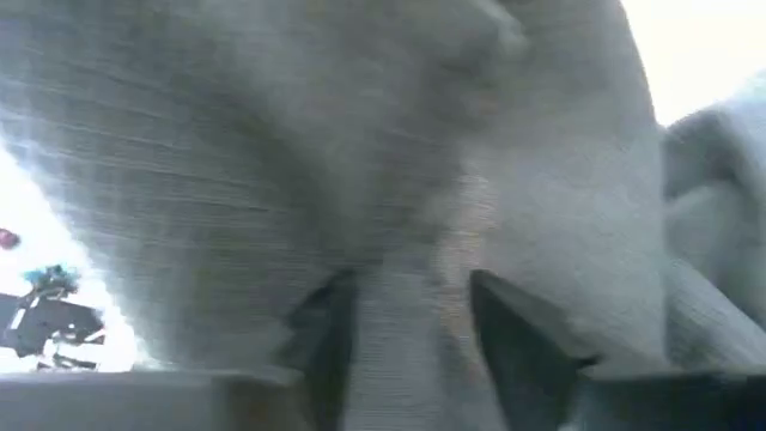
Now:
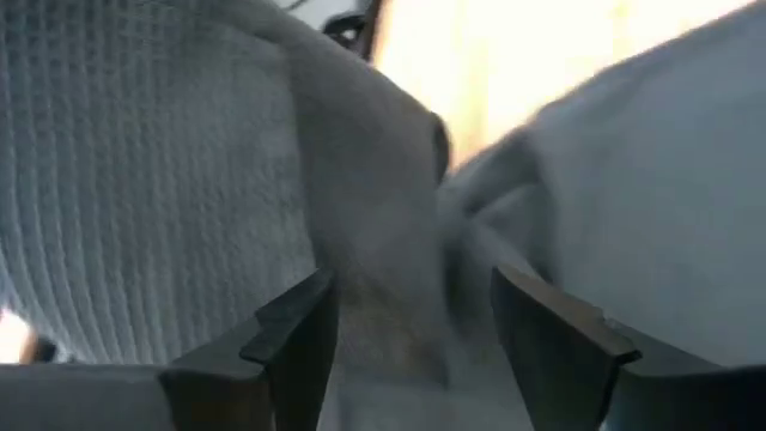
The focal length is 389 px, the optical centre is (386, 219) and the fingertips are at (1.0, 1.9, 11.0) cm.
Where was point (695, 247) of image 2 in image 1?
out of view
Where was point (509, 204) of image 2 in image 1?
[689, 209]
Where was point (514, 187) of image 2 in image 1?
[697, 185]
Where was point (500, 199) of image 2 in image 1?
[684, 197]
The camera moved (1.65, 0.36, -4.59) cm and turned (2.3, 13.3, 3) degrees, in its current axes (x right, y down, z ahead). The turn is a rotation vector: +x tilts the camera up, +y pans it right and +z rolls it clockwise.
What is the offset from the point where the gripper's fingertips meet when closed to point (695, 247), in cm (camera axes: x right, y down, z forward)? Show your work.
Match in image 1: out of view, so can't triangulate
Depth by eye ~ 20.7 cm
Right of the camera ~ 16.7 cm
Down from the camera ~ 1.5 cm
From the fingertips = (right, down, depth) - fingertips = (16.7, 1.5, 20.7) - (1.0, 1.9, 11.0) = (15.7, -0.4, 9.7) cm
Would closing now pinch that exact spot? no
